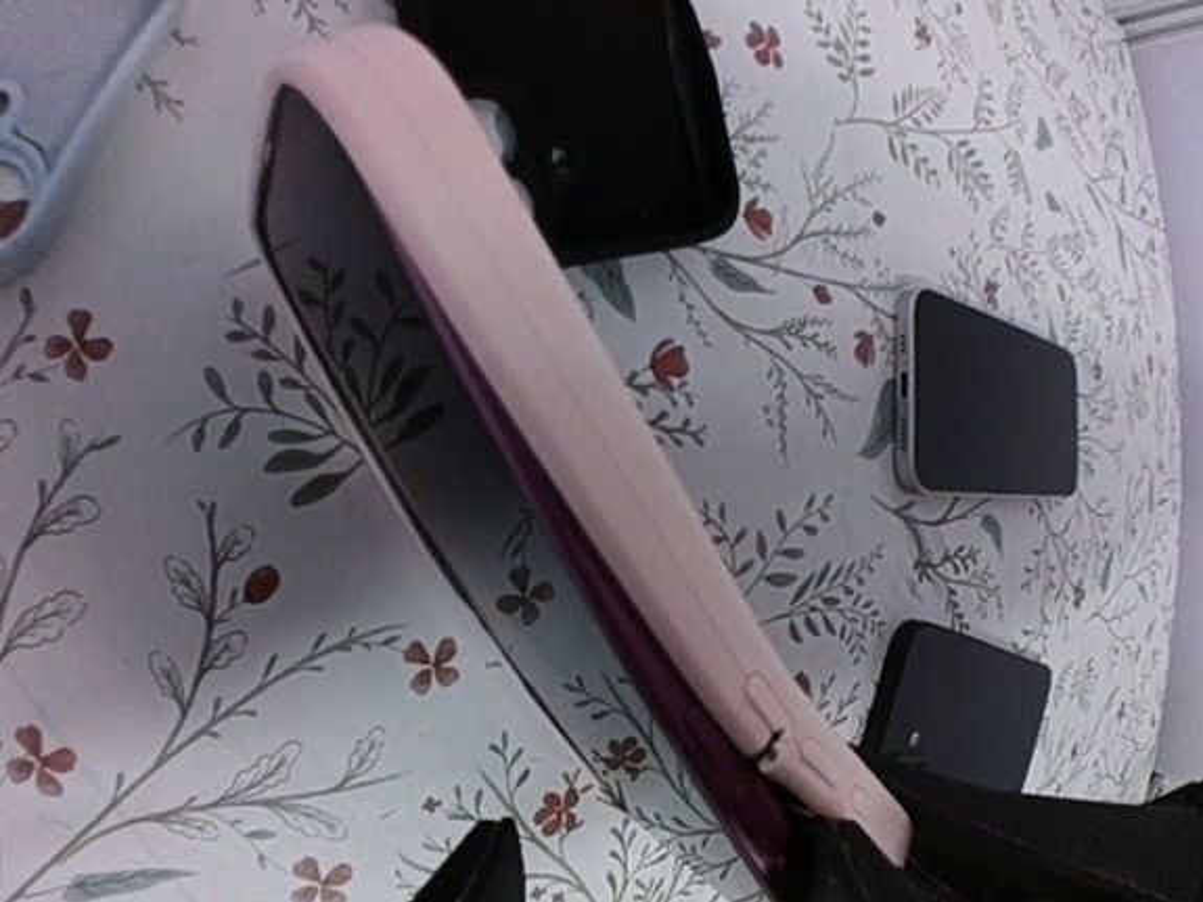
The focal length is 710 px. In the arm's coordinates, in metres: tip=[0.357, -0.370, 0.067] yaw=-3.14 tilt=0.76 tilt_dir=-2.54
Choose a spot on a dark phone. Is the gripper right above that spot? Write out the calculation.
Dark phone: pixel (959, 702)
Where the gripper would land: (482, 724)
Error right in the picture ≈ 0.184 m
Error up in the picture ≈ -0.035 m, ignoring height (the point only appears above the landing spot because of the viewpoint)
Picture right, in the arm's axes = (cos(yaw), sin(yaw)) = (cos(-3.14), sin(-3.14)) = (-1.000, -0.002)
Picture up, in the arm's axes = (-sin(yaw), cos(yaw)) = (0.002, -1.000)
Move = error right × picture right + error up × picture up = 0.184 × (-1.000, -0.002) + (-0.035) × (0.002, -1.000) = (-0.184, 0.035) m
New position = tip + move = (0.357, -0.370) + (-0.184, 0.035) = (0.173, -0.335) m
Length of the move = √((-0.184)² + 0.035²) = 0.187 m
Lined up (within 0.02 m)? 0.187 ≥ 0.02, so no
